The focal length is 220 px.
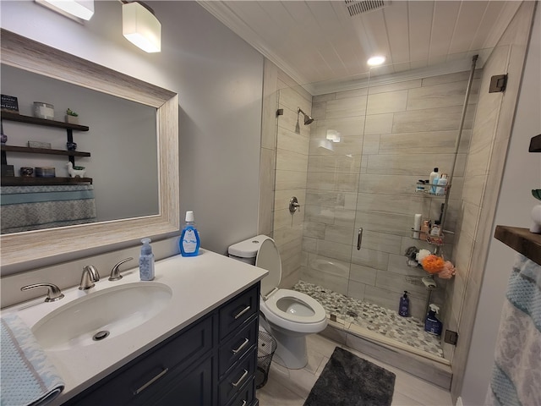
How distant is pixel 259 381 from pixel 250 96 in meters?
2.07

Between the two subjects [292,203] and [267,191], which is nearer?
[267,191]

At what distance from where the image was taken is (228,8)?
53.4 inches

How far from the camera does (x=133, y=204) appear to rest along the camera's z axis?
43.4 inches

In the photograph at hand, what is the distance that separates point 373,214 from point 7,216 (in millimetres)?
2523

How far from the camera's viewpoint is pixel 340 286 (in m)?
2.57

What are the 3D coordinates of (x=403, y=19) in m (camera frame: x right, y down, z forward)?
(0.83, -1.15, 1.39)

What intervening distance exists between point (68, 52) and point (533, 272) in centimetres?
153

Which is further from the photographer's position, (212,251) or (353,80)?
(353,80)

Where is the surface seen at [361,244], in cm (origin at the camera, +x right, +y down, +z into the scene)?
(99, 45, 241)

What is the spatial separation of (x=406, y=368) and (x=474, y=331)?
667mm

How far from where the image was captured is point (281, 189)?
7.41ft

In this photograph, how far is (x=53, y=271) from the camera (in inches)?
32.8

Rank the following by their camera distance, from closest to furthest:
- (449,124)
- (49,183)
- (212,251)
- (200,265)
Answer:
(49,183), (200,265), (212,251), (449,124)

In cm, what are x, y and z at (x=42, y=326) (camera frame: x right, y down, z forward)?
(-74, 40, 72)

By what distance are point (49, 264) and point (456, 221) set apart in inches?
107

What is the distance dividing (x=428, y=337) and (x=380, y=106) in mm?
2169

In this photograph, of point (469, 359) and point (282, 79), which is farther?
point (282, 79)

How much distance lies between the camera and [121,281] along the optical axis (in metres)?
0.96

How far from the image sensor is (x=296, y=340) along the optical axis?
1661 mm

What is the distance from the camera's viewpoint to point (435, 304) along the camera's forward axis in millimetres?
2074

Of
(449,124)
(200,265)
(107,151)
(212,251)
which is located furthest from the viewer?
(449,124)

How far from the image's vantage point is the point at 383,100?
2195mm
